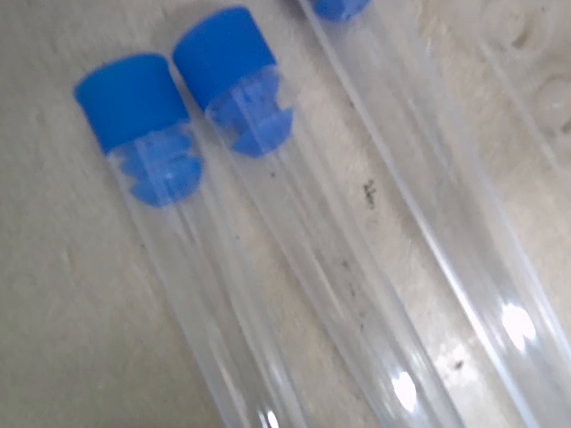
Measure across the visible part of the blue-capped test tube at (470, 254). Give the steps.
Actual size ≈ 1.7 cm
Edge pixels: (443, 269), (513, 232)
Apparent size = √((513 - 443)² + (269 - 232)²) = 79 px
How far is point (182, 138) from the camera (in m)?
0.08
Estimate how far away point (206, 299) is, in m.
0.09
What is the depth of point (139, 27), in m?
0.08
